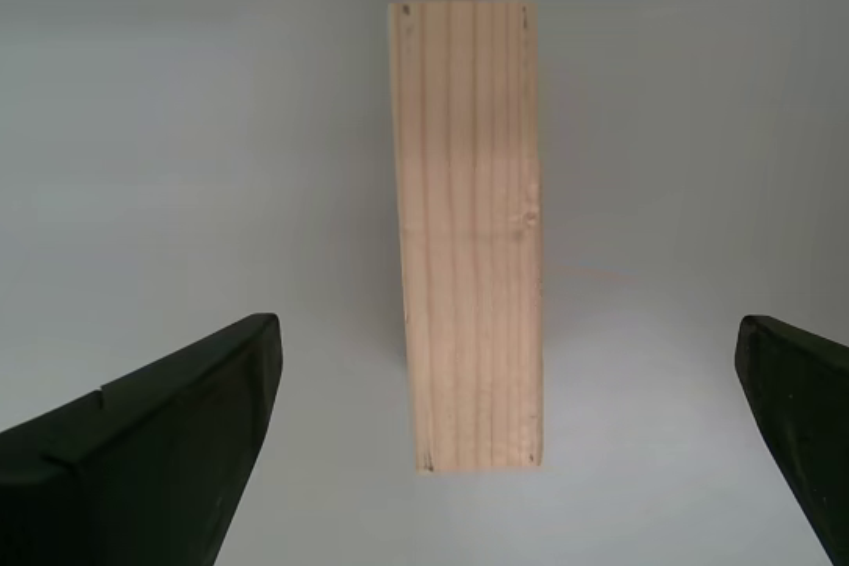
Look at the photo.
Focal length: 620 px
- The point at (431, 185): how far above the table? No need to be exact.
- 0.06 m
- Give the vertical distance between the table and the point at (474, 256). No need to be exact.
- 0.06 m
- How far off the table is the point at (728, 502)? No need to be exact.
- 0.00 m
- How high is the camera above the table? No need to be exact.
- 0.21 m
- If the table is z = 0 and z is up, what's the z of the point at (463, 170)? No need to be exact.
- 0.06 m
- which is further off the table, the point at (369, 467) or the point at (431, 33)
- The point at (431, 33)
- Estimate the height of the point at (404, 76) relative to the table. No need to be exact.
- 0.06 m
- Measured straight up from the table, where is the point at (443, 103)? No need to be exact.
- 0.06 m
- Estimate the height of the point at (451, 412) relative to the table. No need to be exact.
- 0.06 m
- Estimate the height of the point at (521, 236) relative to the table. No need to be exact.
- 0.06 m
